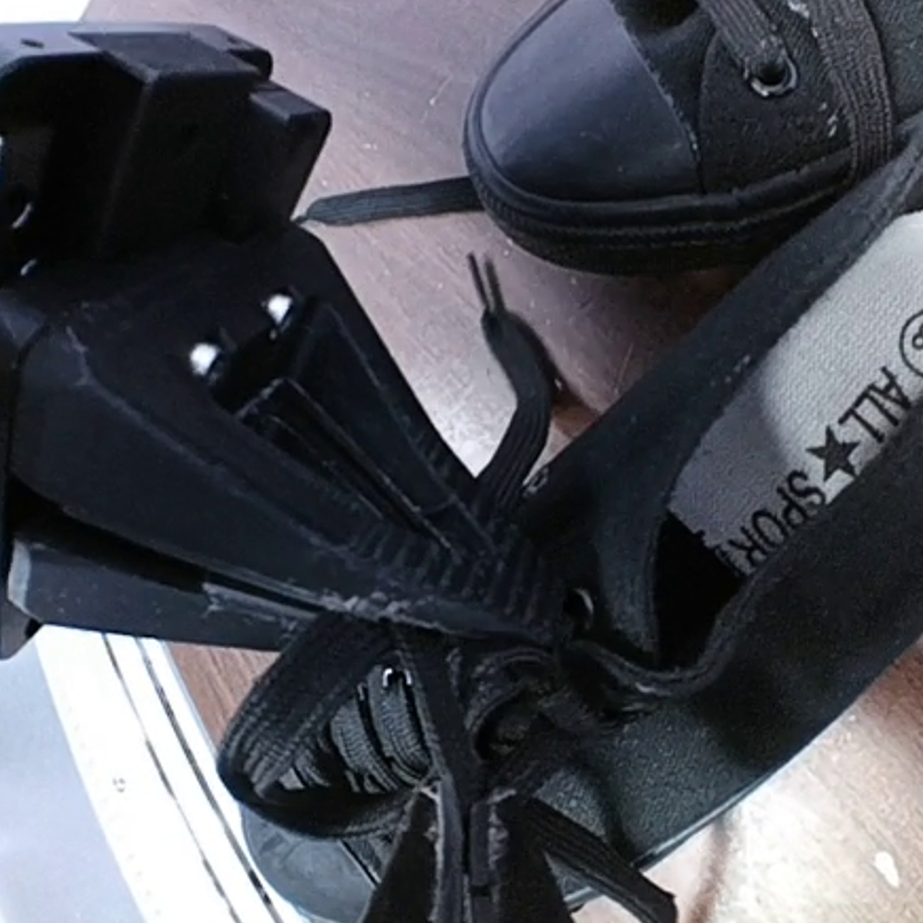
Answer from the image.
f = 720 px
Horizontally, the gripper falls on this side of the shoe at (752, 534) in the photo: left
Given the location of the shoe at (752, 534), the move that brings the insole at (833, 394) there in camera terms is 1.3 cm left, 2.7 cm down and 0.7 cm forward.
